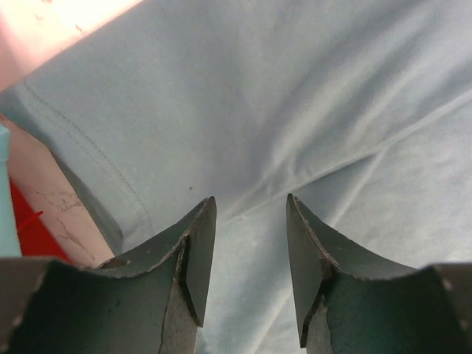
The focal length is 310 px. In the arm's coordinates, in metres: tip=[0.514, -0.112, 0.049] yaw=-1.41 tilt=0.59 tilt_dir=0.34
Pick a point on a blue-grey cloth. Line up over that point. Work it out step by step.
Blue-grey cloth: at (341, 91)
Going straight down, the gripper lands at: (256, 180)
Gap right in the image ≈ 0.045 m
Gap up in the image ≈ 0.051 m
Image right, in the arm's axes = (cos(yaw), sin(yaw)) = (cos(-1.41), sin(-1.41)) = (0.160, -0.987)
Image up, in the arm's axes = (-sin(yaw), cos(yaw)) = (0.987, 0.160)
Move = gap right × image right + gap up × image up = 0.045 × (0.160, -0.987) + 0.051 × (0.987, 0.160) = (0.058, -0.036) m
Goal = tip + move = (0.514, -0.112) + (0.058, -0.036) = (0.572, -0.148) m
Distance to move = √(0.058² + (-0.036)²) = 0.068 m
Already lined up (within 0.02 m)? 0.068 ≥ 0.02, so no
